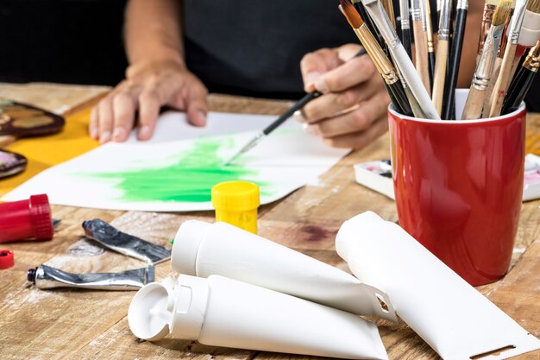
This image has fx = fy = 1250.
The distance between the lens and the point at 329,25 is 128.8 centimeters.
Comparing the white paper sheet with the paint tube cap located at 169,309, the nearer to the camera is the paint tube cap.
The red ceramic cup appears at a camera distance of 73.2 centimeters.
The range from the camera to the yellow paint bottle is 79.3 centimeters.
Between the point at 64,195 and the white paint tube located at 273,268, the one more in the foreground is the white paint tube located at 273,268.
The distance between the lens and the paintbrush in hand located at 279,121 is 103.5 centimeters.
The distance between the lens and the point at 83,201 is 91.8 centimeters.
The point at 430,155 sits 73.2 centimeters from the camera.
